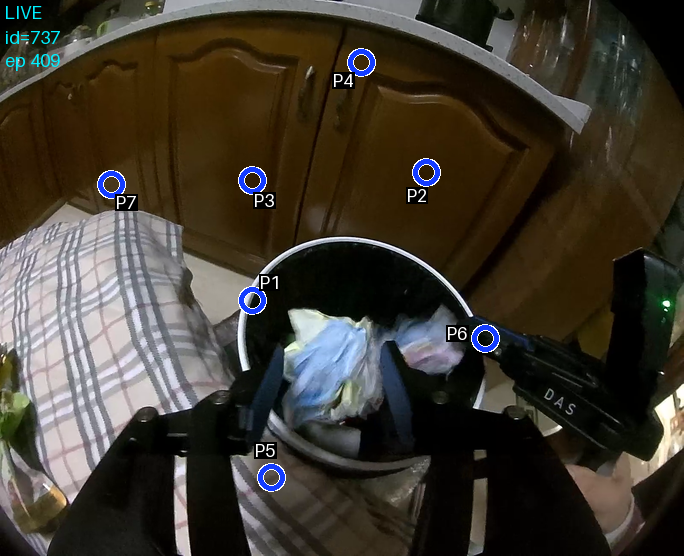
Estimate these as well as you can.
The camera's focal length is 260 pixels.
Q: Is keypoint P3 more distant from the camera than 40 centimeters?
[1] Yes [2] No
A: 1
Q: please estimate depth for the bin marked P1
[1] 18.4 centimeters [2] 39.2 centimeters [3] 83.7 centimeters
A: 1
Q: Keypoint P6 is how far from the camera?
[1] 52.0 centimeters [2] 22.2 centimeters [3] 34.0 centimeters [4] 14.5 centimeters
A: 4
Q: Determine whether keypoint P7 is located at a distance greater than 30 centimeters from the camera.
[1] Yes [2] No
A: 1
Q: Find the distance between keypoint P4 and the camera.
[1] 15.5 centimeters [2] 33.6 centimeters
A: 2
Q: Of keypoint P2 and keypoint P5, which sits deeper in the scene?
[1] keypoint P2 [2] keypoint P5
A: 1
